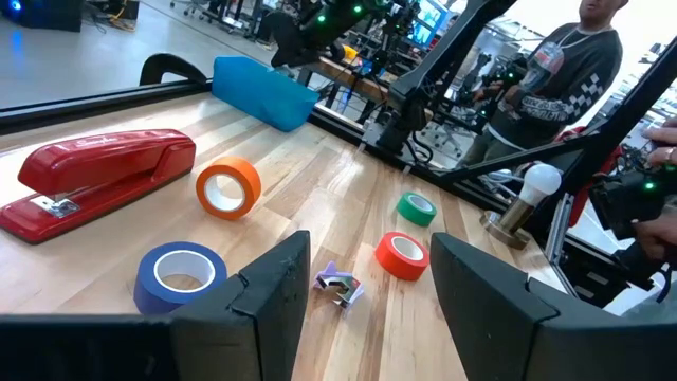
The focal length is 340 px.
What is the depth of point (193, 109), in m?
0.564
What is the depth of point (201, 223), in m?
0.344
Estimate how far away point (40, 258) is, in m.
0.243
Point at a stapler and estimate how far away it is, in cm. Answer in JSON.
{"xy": [90, 174], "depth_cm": 26.9}
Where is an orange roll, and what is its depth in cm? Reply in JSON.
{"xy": [229, 207], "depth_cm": 36.2}
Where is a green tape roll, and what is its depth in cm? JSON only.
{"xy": [417, 210], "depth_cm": 54.3}
